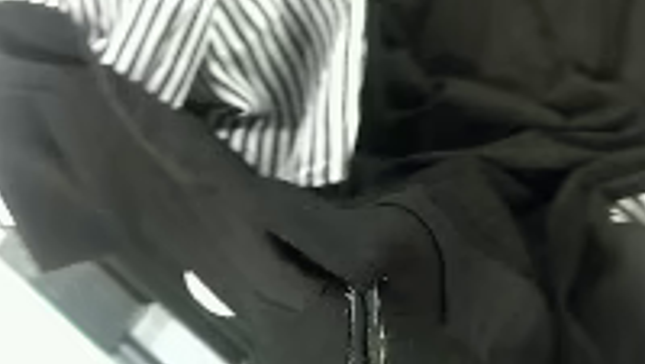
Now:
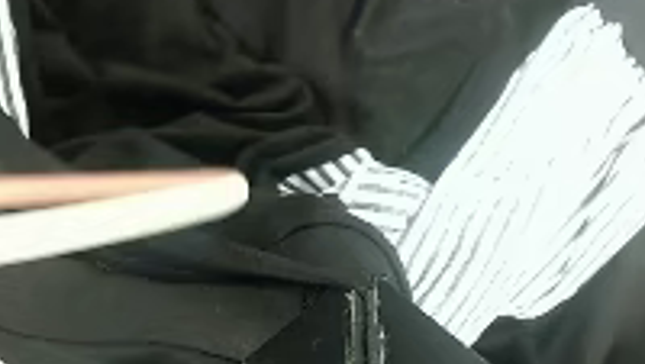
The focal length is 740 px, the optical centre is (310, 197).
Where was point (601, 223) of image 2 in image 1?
out of view
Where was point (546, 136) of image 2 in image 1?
out of view
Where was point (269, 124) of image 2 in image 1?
[602, 143]
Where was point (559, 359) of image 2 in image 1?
out of view
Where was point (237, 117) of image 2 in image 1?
[568, 135]
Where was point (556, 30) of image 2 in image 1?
out of view
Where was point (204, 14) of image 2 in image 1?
[542, 33]
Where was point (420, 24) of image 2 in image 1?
out of view
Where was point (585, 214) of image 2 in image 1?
out of view
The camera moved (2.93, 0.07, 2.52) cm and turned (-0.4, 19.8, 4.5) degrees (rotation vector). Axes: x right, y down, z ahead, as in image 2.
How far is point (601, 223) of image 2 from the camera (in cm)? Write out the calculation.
Match in image 1: out of view, so can't triangulate
Depth ≈ 38.9 cm
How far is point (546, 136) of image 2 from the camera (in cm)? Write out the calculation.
Match in image 1: out of view, so can't triangulate
Depth ≈ 38.1 cm
